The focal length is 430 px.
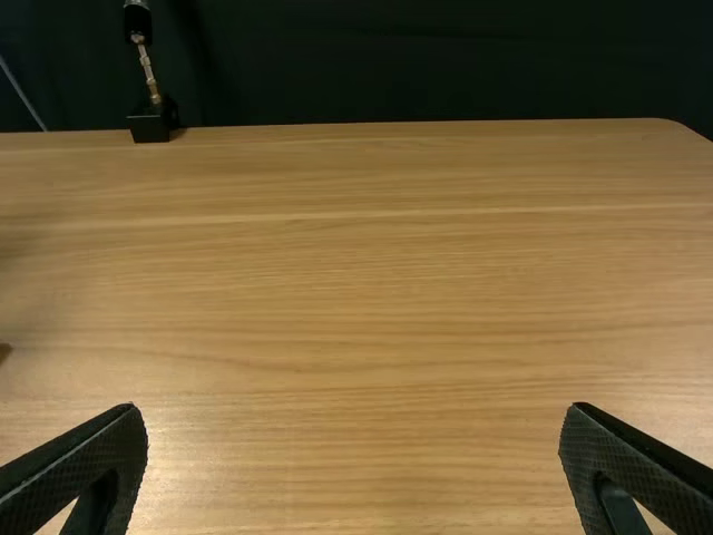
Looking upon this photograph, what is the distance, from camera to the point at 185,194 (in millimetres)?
447

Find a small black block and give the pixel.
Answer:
(152, 124)

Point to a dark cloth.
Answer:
(446, 61)

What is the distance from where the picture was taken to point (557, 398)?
255mm

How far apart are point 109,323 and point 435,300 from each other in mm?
235

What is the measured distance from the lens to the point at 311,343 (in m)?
0.290

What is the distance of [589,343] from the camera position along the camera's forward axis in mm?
288

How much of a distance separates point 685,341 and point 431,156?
12.43 inches

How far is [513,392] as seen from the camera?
0.848 ft

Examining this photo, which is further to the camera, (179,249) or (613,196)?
(613,196)

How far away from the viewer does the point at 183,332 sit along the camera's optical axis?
0.299 m

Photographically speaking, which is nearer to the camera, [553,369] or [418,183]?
[553,369]

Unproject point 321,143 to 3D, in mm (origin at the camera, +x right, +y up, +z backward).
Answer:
(-35, 158, -542)

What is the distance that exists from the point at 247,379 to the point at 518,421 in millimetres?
162

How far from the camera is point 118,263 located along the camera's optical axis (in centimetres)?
36.0

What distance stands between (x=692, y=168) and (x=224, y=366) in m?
0.546

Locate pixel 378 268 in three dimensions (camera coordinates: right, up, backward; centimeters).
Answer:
(2.3, 0.1, -35.2)

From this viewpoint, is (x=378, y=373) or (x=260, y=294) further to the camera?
(x=260, y=294)

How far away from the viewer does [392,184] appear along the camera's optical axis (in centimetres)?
45.8
